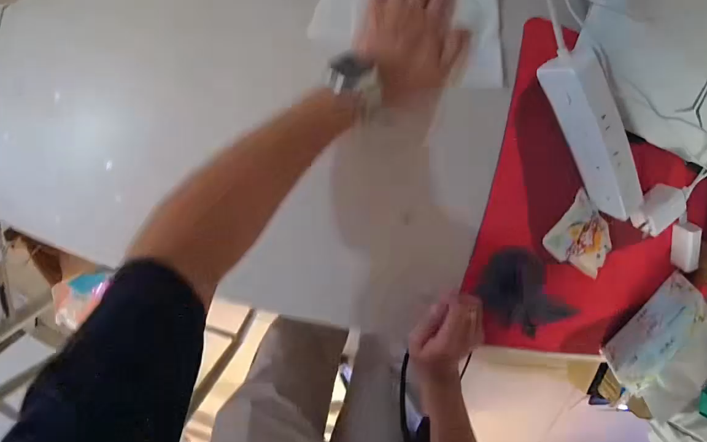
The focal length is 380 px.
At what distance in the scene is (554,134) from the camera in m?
0.363

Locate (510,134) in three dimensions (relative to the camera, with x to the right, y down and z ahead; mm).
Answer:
(170, -93, 375)

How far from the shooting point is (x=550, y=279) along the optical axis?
0.398 meters

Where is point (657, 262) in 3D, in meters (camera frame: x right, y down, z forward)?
(0.419, 0.059, 0.393)

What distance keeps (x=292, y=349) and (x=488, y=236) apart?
1.479ft

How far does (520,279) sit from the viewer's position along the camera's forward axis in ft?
1.329

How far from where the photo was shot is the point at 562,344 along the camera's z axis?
1.402 feet

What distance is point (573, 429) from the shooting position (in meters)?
1.348

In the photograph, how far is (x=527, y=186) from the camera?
0.380 m

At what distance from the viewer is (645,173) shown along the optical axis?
1.144 feet

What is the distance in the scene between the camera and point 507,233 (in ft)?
1.306

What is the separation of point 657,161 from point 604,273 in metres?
0.157

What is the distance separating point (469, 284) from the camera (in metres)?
0.421

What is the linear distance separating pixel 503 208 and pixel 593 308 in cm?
19.0

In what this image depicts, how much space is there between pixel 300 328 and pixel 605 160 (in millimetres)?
585

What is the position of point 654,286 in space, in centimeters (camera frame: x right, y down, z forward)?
(42.5, 9.5, 40.2)

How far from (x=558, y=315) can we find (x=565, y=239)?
0.319 ft
